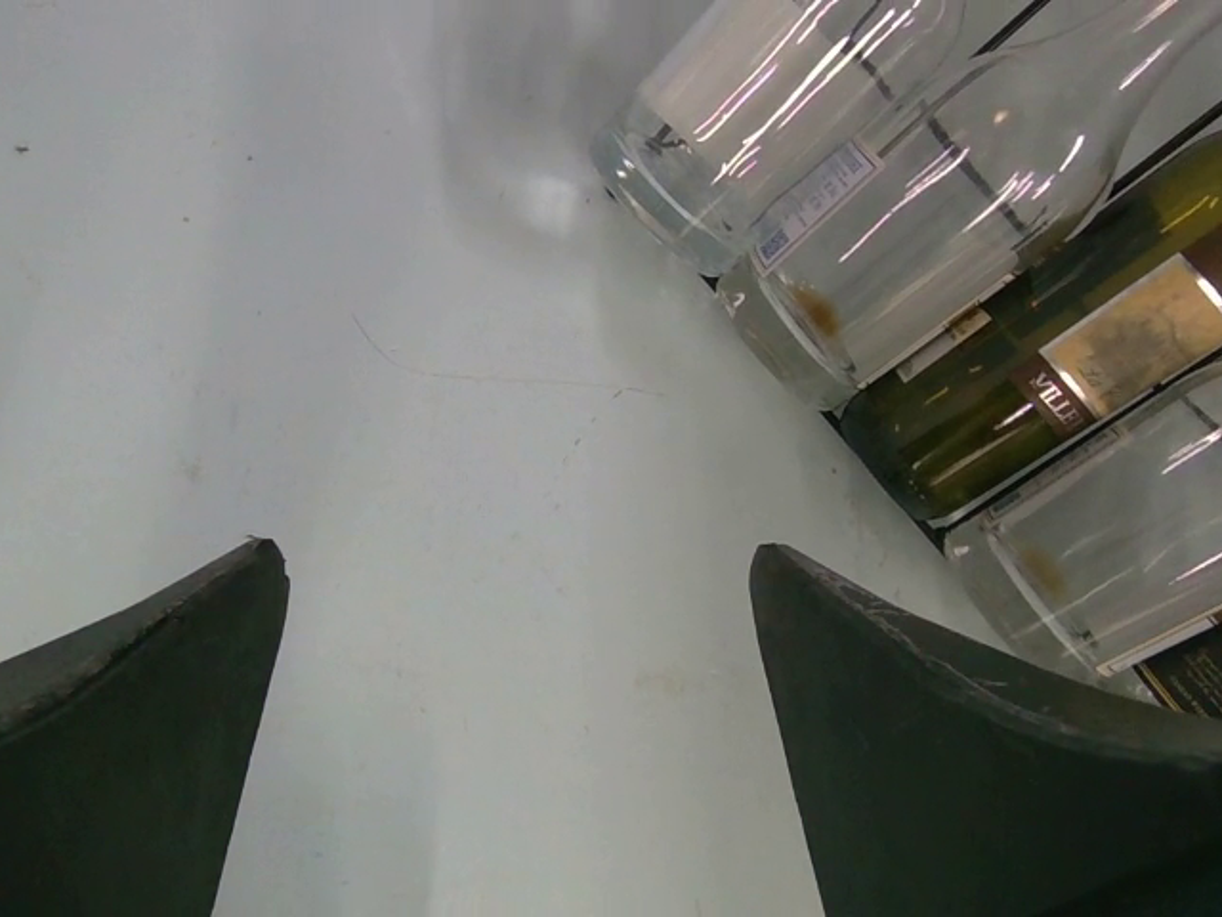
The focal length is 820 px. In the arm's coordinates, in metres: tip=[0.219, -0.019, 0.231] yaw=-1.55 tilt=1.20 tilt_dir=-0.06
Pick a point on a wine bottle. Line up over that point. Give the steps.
Wine bottle: at (1200, 253)
Where the gripper would land: (420, 656)
Error right in the picture ≈ 0.286 m
Error up in the picture ≈ 0.142 m
Picture right, in the arm's axes = (cos(yaw), sin(yaw)) = (cos(-1.55), sin(-1.55)) = (0.021, -1.000)
Picture up, in the arm's axes = (-sin(yaw), cos(yaw)) = (1.000, 0.021)
Move = error right × picture right + error up × picture up = 0.286 × (0.021, -1.000) + 0.142 × (1.000, 0.021) = (0.148, -0.283) m
Target = tip + move = (0.219, -0.019) + (0.148, -0.283) = (0.367, -0.302) m
Distance to move = √(0.148² + (-0.283)²) = 0.319 m
Already lined up (within 0.02 m)? 0.319 ≥ 0.02, so no
